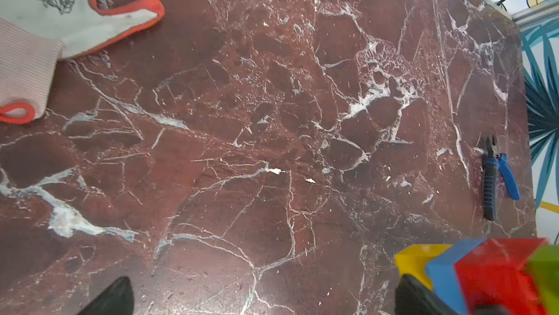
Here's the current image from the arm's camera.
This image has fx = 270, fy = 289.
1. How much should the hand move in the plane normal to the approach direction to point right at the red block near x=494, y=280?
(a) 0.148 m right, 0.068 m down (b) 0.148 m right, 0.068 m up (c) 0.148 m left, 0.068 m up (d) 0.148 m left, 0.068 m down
(a)
